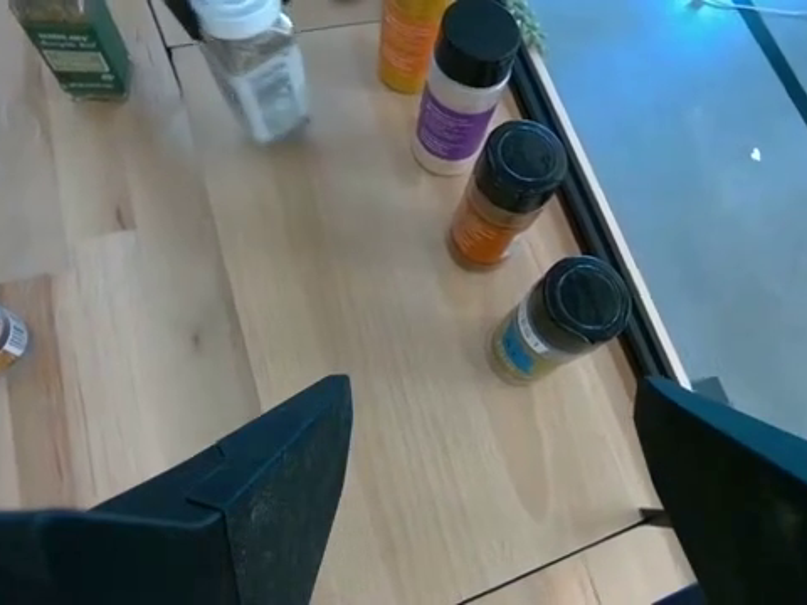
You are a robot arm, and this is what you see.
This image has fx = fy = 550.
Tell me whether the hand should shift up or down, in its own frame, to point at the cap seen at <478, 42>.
up
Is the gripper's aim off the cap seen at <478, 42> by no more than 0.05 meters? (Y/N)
N
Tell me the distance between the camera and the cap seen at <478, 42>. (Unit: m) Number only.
0.287
